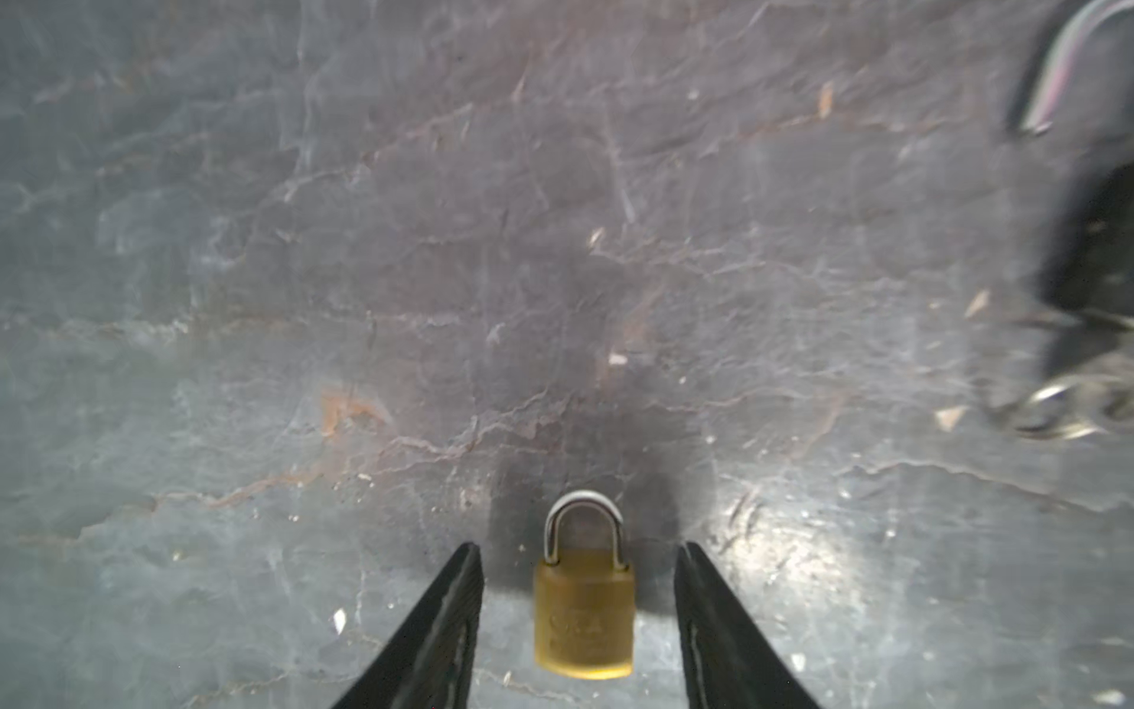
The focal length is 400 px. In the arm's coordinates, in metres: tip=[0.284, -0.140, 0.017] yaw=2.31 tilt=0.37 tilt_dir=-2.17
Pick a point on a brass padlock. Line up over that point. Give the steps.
Brass padlock: pixel (583, 613)
Going straight down, the gripper lands at: (572, 565)
Offset right in the image ≈ 0.003 m
Offset up in the image ≈ -0.010 m
Image right, in the arm's axes = (cos(yaw), sin(yaw)) = (cos(2.31), sin(2.31)) = (-0.674, 0.739)
Image up, in the arm's axes = (-sin(yaw), cos(yaw)) = (-0.739, -0.674)
Move = offset right × image right + offset up × image up = 0.003 × (-0.674, 0.739) + (-0.010) × (-0.739, -0.674) = (0.005, 0.009) m
New position = tip + move = (0.284, -0.140) + (0.005, 0.009) = (0.289, -0.131) m
Length of the move = √(0.005² + 0.009²) = 0.010 m
Lined up to begin with (within 0.02 m)? 0.010 < 0.02, so yes
